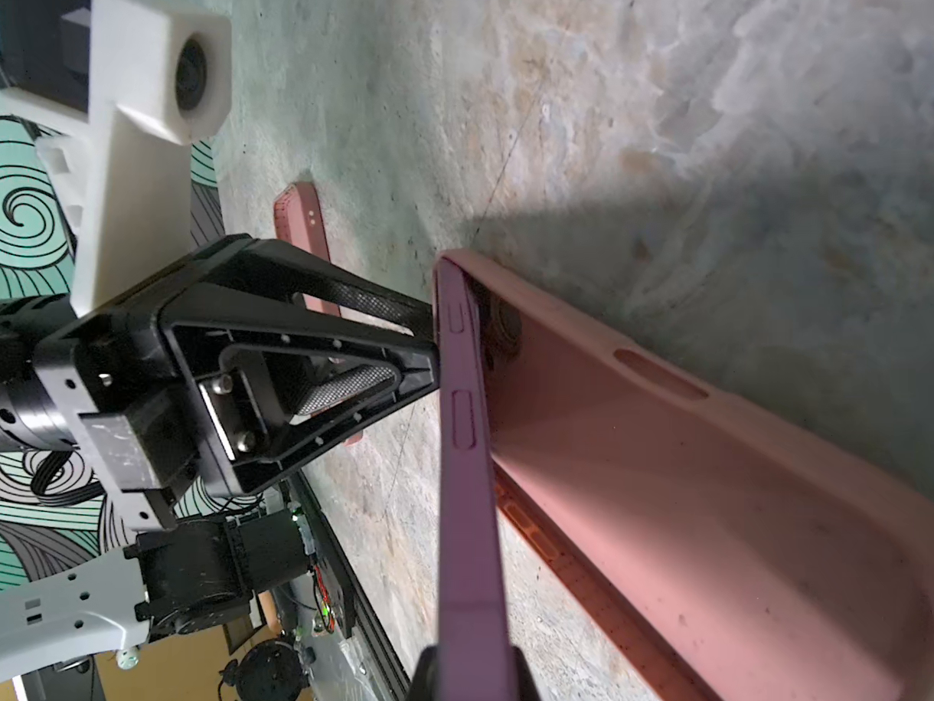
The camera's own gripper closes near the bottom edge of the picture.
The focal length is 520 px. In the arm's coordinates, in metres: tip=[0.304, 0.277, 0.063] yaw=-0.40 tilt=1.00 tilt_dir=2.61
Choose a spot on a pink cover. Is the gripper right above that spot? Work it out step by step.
Pink cover: at (774, 576)
Where the gripper would land: (661, 559)
Gap right in the image ≈ 0.025 m
Gap up in the image ≈ 0.013 m, ignoring height (the point only appears below the landing spot because of the viewpoint)
Image right, in the arm's axes = (cos(yaw), sin(yaw)) = (cos(-0.40), sin(-0.40)) = (0.921, -0.389)
Image up, in the arm's axes = (-sin(yaw), cos(yaw)) = (0.389, 0.921)
Move = gap right × image right + gap up × image up = 0.025 × (0.921, -0.389) + 0.013 × (0.389, 0.921) = (0.028, 0.002) m
New position = tip + move = (0.304, 0.277) + (0.028, 0.002) = (0.332, 0.279) m
Length of the move = √(0.028² + 0.002²) = 0.028 m
Lined up (within 0.02 m)? 0.028 ≥ 0.02, so no
